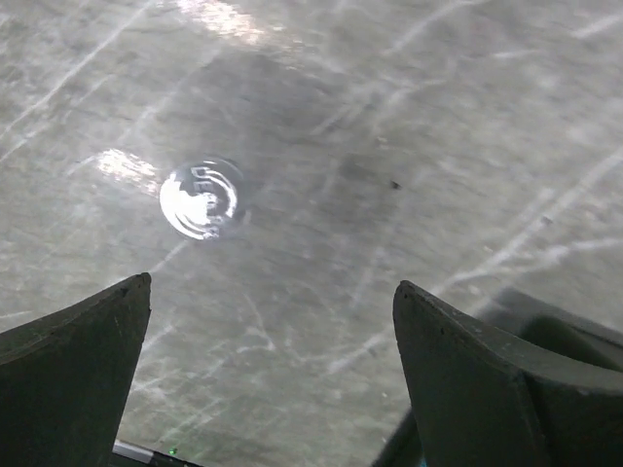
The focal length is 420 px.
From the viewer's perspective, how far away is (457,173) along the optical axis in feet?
0.822

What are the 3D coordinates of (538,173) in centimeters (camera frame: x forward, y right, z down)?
(25.8, 13.5, -3.6)

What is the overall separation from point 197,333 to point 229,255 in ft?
0.194

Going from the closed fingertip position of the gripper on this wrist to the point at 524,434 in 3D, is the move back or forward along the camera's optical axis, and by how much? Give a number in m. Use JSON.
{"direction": "back", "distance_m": 0.081}

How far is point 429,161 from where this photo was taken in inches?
9.67

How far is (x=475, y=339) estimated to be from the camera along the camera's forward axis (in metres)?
0.092

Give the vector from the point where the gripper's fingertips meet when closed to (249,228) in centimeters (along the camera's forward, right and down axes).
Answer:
(9.6, -2.2, -2.2)

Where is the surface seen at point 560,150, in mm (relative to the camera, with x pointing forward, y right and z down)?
(254, 146, -49)

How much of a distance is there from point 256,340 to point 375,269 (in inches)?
3.52

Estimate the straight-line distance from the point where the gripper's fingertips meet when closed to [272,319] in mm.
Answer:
127

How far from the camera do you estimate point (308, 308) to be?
0.886ft

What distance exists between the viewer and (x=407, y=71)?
22.6 centimetres

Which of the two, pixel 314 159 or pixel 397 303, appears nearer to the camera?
pixel 397 303

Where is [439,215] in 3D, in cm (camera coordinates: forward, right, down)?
(25.9, 7.7, -1.1)

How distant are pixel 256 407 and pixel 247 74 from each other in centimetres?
21.9

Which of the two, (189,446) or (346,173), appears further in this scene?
(189,446)

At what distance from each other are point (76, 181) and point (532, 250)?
10.98 inches

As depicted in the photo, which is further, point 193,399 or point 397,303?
point 193,399

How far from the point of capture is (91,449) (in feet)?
0.332

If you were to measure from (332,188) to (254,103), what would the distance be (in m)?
0.064

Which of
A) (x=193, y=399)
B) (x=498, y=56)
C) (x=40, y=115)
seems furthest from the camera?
(x=193, y=399)

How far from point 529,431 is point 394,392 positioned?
0.255 meters

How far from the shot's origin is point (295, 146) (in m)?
0.231

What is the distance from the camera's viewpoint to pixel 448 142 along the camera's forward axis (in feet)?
0.797

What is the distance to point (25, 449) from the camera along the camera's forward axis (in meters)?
0.076

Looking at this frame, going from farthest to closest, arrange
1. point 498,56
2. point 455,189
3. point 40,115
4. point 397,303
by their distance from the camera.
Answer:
point 455,189
point 498,56
point 40,115
point 397,303

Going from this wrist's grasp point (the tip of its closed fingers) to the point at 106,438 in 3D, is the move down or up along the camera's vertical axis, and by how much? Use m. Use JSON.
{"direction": "down", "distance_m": 0.038}
